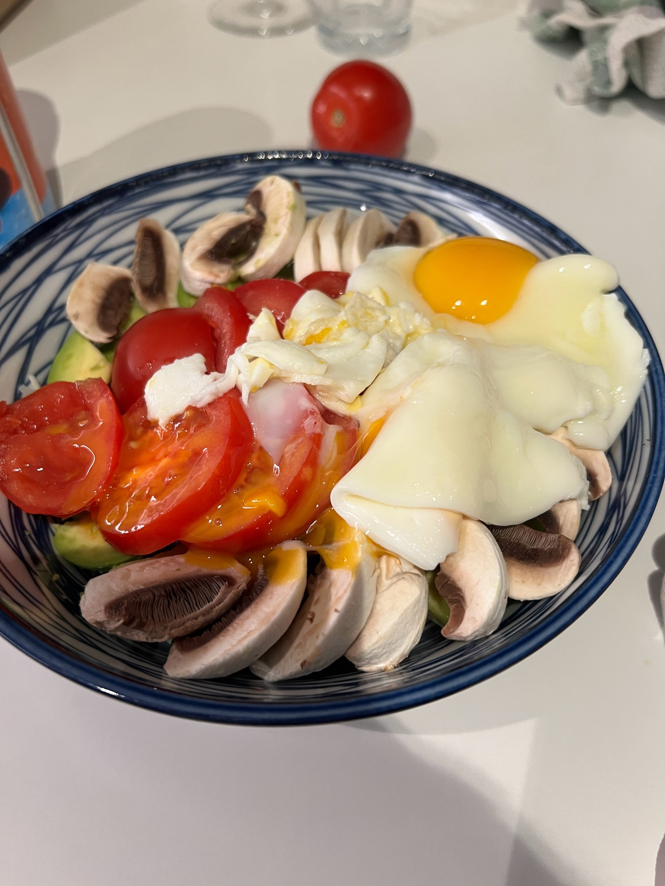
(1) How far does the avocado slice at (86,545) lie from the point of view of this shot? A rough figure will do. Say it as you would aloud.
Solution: twenty-seven centimetres
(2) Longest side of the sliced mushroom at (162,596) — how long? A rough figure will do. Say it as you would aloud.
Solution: five centimetres
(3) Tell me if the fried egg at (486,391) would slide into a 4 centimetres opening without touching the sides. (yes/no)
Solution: no
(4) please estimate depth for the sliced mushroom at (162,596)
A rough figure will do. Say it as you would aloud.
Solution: twenty-five centimetres
